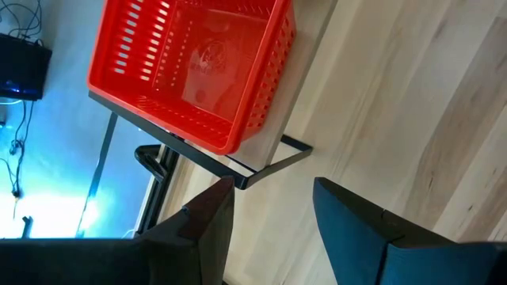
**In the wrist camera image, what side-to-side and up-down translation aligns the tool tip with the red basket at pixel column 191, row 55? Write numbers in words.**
Left seven centimetres, up five centimetres

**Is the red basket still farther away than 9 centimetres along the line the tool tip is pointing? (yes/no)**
Yes

